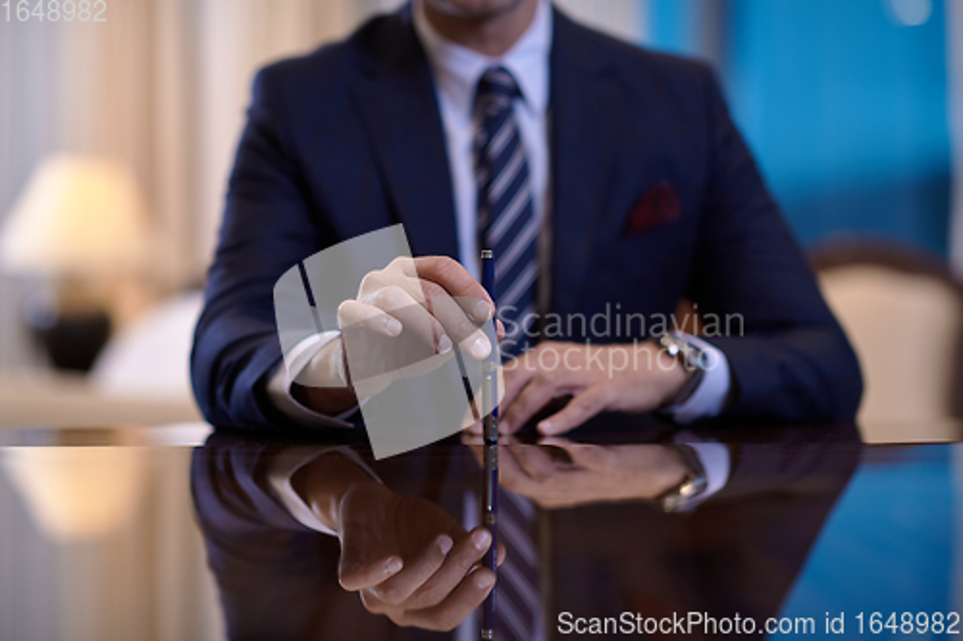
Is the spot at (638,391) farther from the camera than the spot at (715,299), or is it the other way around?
spot at (715,299)
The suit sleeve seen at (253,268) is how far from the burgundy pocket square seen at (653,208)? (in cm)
36.2
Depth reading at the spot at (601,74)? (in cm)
111.2
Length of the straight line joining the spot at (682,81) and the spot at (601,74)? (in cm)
8.3
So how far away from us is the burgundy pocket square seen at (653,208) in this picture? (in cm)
106.9
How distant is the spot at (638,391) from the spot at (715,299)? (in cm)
27.7
